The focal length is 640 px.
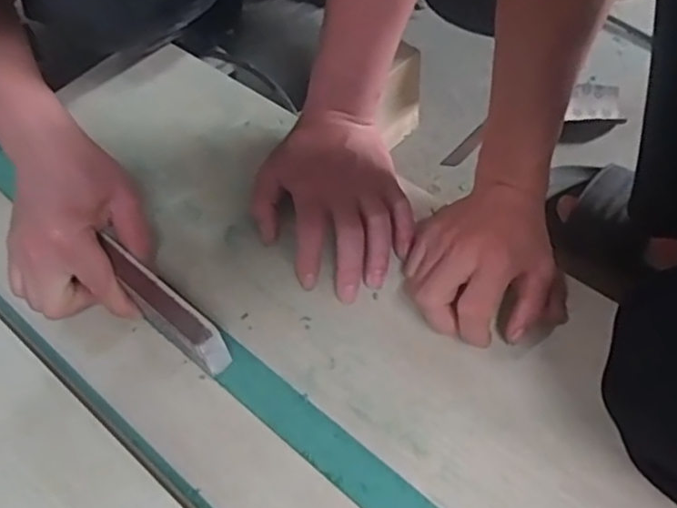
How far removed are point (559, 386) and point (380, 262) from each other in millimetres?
148

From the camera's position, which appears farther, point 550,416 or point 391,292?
point 391,292

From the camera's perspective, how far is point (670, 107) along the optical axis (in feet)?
1.47

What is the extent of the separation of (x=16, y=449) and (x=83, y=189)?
17.0 cm

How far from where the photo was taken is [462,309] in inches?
16.10

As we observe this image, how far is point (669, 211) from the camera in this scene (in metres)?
0.48

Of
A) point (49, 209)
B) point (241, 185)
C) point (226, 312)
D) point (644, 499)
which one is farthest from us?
point (241, 185)

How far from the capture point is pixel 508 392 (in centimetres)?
42.2

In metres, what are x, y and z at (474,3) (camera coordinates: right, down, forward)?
(0.145, -0.267, 0.687)

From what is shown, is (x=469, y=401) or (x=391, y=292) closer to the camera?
(x=469, y=401)

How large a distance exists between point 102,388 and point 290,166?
0.702 ft

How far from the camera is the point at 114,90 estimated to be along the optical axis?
62.2 cm

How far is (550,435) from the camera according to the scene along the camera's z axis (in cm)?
40.4

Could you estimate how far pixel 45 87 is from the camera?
471 millimetres

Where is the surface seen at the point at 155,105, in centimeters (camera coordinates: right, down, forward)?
(-17.2, -14.0, 60.3)

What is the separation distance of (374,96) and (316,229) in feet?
0.42

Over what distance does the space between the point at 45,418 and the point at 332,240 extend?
22.4cm

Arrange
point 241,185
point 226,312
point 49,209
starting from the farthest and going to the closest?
point 241,185, point 226,312, point 49,209

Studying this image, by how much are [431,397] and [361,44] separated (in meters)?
0.27

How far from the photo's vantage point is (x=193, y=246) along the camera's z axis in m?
0.51

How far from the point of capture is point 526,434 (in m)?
0.41

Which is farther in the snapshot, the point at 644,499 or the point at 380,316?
the point at 380,316

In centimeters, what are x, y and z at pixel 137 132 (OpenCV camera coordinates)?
(-18.2, -11.0, 58.1)
